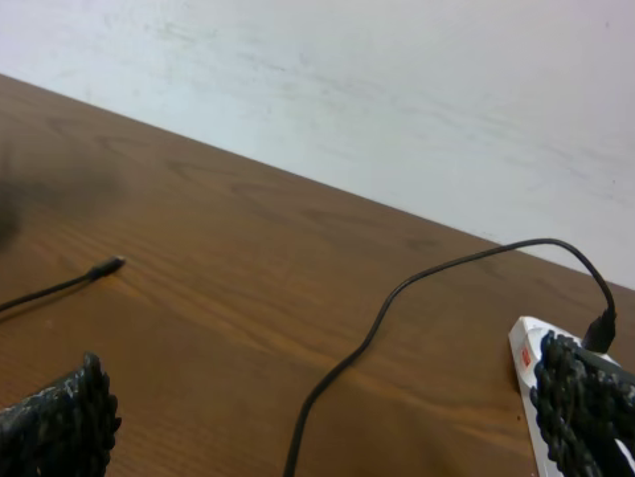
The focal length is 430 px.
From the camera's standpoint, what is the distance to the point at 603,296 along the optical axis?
53.4 cm

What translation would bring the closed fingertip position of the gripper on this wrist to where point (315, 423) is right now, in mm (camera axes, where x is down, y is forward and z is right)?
(89, 191, 0)

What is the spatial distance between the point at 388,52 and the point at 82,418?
523mm

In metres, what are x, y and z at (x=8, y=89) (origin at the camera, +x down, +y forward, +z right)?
(-0.232, 0.655, -0.481)

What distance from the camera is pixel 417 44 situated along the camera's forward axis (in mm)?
507

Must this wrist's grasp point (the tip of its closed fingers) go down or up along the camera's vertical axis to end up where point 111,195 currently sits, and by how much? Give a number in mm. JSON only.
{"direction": "up", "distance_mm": 82}

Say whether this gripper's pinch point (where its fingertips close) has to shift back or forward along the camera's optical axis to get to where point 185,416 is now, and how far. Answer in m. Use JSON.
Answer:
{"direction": "forward", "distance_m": 0.173}

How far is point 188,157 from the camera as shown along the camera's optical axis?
592 mm

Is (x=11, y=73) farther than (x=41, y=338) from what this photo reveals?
Yes

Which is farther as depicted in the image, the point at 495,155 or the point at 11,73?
the point at 11,73

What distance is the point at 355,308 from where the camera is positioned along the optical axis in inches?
15.78

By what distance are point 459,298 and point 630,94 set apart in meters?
0.309

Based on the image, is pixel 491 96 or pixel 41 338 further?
pixel 491 96

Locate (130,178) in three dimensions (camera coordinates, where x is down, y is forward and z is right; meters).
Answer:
(-0.072, 0.512, -0.225)

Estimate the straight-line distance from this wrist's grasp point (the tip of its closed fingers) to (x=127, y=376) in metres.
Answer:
0.232

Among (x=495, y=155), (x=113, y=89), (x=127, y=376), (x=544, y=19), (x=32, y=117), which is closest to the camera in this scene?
(x=127, y=376)

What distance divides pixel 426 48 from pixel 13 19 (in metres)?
0.620

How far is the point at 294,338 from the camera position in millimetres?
348

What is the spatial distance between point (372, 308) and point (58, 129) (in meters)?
0.490

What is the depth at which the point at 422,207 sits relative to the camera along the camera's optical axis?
596 mm

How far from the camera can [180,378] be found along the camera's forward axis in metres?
0.291

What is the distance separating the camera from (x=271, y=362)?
322 mm

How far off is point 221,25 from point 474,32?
31.6cm

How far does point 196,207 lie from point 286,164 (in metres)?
0.176

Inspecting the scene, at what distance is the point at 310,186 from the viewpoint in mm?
605

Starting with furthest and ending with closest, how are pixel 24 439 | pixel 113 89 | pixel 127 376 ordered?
1. pixel 113 89
2. pixel 127 376
3. pixel 24 439

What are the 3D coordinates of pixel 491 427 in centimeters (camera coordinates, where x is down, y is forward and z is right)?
(14.0, 31.9, 12.9)
